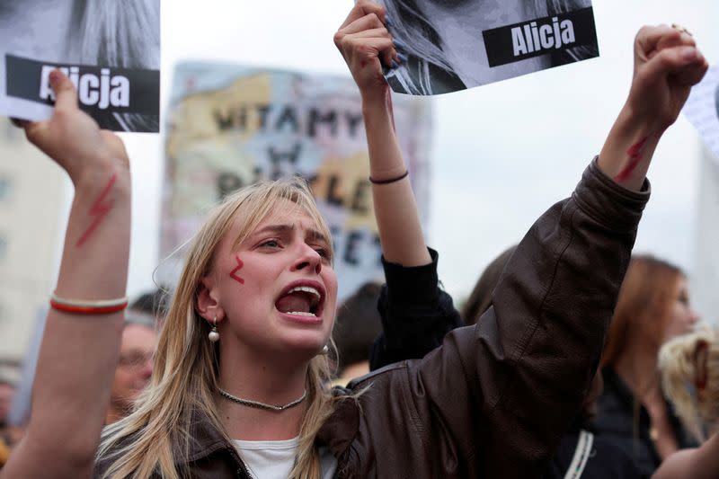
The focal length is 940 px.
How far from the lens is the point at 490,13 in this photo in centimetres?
218

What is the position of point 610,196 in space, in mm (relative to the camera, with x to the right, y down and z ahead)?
(502, -86, 1869)

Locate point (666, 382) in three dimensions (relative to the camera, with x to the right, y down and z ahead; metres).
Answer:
(1.21, 0.56, 3.69)

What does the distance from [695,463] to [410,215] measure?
1161mm

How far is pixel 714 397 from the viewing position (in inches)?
134

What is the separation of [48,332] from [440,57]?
3.68 ft

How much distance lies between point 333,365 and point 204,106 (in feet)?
10.8

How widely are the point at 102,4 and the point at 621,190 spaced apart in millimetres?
1117

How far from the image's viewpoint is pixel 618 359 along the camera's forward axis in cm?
407

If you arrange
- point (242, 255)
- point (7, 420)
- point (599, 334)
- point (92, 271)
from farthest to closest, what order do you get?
point (7, 420)
point (242, 255)
point (599, 334)
point (92, 271)

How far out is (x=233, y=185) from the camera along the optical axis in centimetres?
570

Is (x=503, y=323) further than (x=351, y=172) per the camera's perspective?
No

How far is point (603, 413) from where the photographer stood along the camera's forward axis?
381 cm

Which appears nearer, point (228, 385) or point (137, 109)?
point (137, 109)

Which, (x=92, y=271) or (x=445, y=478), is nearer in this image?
(x=92, y=271)

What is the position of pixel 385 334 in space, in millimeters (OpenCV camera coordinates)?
(71, 264, 2590)

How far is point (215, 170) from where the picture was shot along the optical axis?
5723 millimetres

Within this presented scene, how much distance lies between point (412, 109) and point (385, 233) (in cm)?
357

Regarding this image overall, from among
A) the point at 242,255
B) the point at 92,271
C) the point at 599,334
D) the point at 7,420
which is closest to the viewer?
the point at 92,271

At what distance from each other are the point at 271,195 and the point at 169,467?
0.78 metres

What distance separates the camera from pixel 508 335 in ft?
6.59

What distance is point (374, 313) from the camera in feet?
13.3

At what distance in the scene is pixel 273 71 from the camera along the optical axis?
19.6 feet
